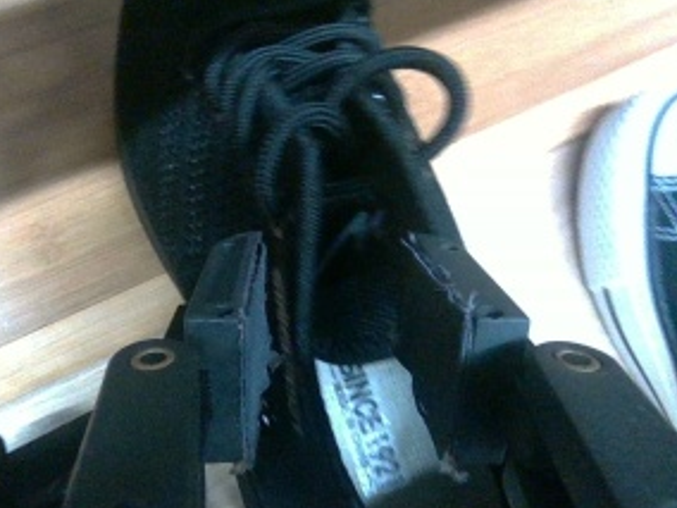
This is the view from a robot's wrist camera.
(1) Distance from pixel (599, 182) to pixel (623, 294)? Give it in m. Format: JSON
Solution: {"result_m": 0.048}
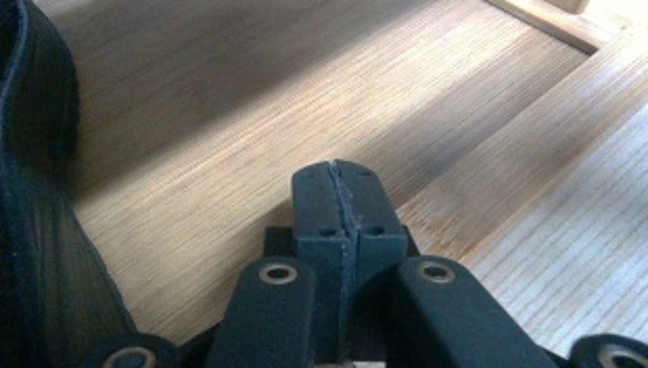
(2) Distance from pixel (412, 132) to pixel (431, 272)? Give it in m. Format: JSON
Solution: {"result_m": 0.072}
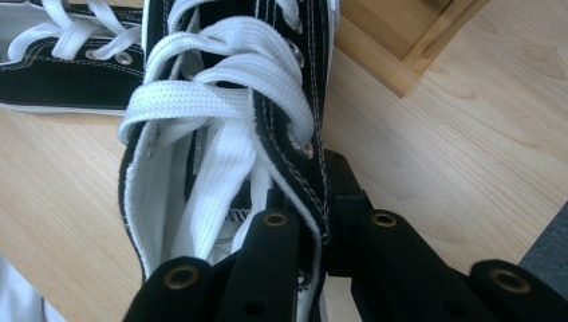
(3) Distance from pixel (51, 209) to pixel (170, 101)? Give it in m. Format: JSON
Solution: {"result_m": 0.227}
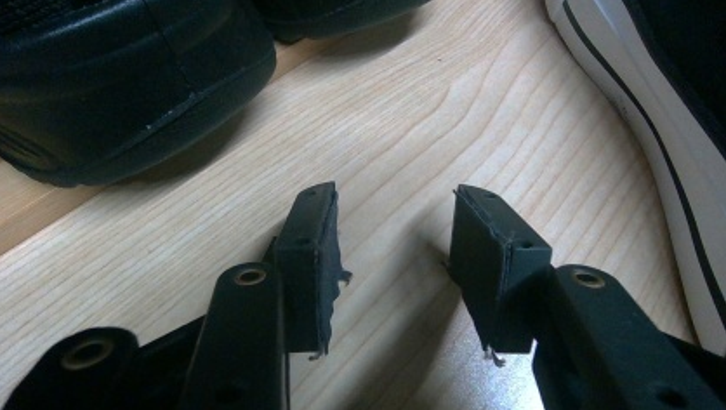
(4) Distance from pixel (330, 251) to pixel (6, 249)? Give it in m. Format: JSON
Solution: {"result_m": 0.097}
